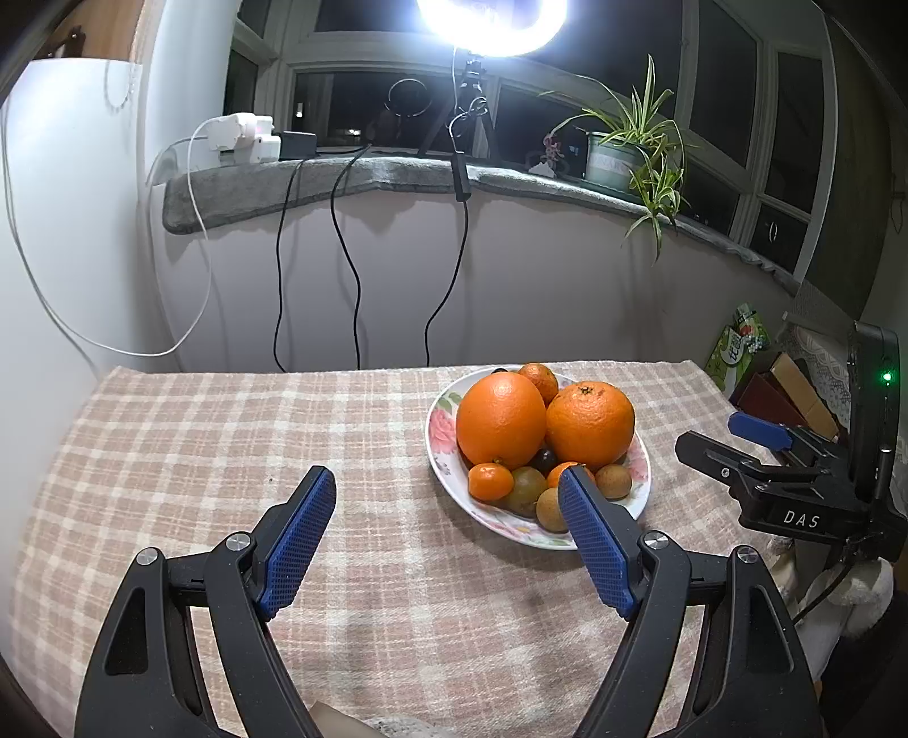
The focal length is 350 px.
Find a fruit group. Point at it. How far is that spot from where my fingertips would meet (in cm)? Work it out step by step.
Where the fingertips would meet: at (446, 468), depth ≈ 13.1 cm
Fruit group: at (503, 411), depth ≈ 22.4 cm
Ahead = object depth - fingertip depth = 22.4 - 13.1 = 9.3 cm
Right of the fingertips ≈ 3.6 cm
Down from the fingertips ≈ -1.3 cm
Straight-line distance = √(ahead² + right² + down²) = √(9.3² + 3.6² + (-1.3)²) = 10.1 cm
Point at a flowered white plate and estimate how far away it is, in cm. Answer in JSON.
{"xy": [449, 465], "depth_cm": 22.8}
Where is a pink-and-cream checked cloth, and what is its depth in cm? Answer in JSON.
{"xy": [420, 613], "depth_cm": 16.6}
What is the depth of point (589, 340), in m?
0.617
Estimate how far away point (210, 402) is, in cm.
26.9
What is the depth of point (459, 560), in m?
0.199
